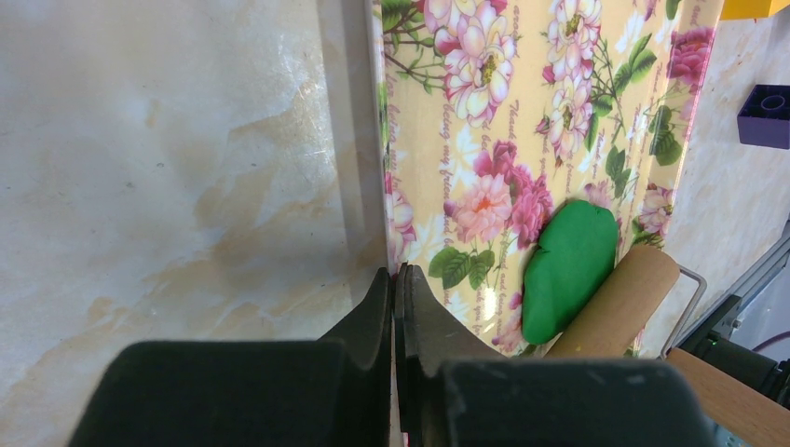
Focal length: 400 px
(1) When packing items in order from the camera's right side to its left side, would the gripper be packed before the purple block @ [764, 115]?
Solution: no
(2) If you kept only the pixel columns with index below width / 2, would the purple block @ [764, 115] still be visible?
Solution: no
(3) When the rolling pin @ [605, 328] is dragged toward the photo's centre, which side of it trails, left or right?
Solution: right
